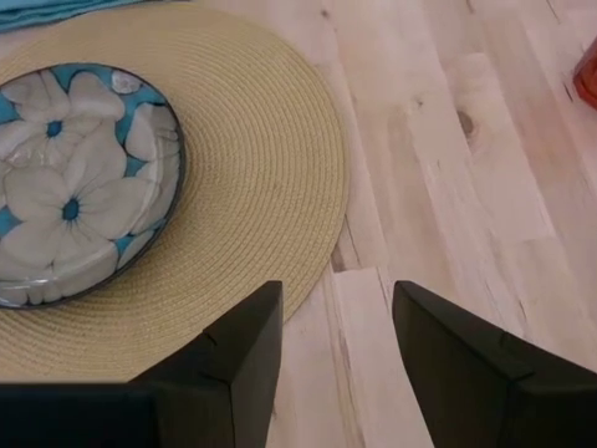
> depth from camera for the surface at (95,291)
Report lengths in m. Return JSON.
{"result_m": 0.309}
> Tell me the distance between the camera and the surface at (459,258). Report lengths in m. Return JSON.
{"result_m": 0.307}
> How far is the surface at (95,291) to the surface at (399,159)? Report lengths in m. Return JSON.
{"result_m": 0.265}
> Of the surface at (498,361) and the surface at (399,159), which sits deeper in the scene? Return JSON.
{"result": "surface at (399,159)"}
> i need the depth for the surface at (276,265)
Report lengths in m. Return JSON.
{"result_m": 0.310}
> Tell me how far into the scene the surface at (122,167) sits, measured from the camera. Report lengths in m. Return JSON.
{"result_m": 0.332}
> Let me know the depth of the surface at (55,77). Report lengths in m. Return JSON.
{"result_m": 0.353}
